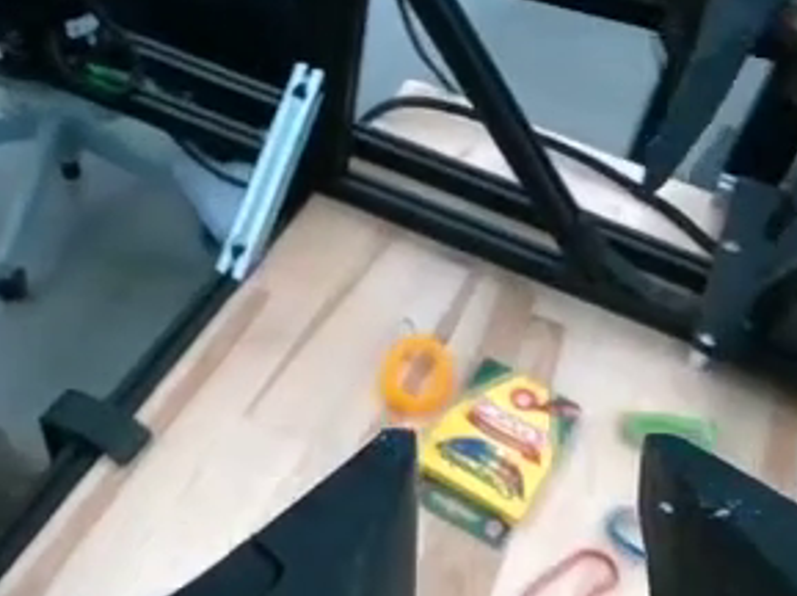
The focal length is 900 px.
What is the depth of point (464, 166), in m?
0.70
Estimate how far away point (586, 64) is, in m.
2.36
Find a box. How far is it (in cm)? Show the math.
Position in the image: (497, 437)
Edges: (440, 422), (544, 479)
Span in the image = √((544 − 440)² + (479 − 422)²) = 119 px
True span ≈ 7.1 cm
Depth = focal length × true span / span in the image = 900 × 7.1 / 119 = 53.7 cm
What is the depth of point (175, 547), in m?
0.48
